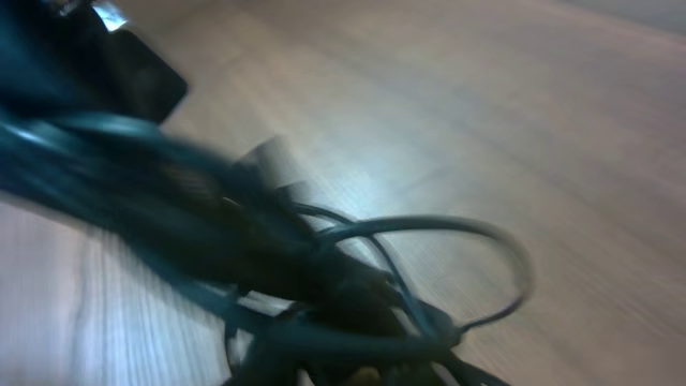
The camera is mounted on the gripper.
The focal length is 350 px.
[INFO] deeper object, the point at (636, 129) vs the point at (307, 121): the point at (307, 121)
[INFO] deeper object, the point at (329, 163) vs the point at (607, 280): the point at (329, 163)
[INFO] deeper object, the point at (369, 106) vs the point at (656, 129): the point at (369, 106)
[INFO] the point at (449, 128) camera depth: 345 millimeters
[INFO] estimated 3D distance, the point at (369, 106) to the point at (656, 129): 259 millimeters
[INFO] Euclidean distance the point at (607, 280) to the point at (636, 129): 150 millimeters
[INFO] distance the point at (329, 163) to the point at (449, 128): 125 millimeters
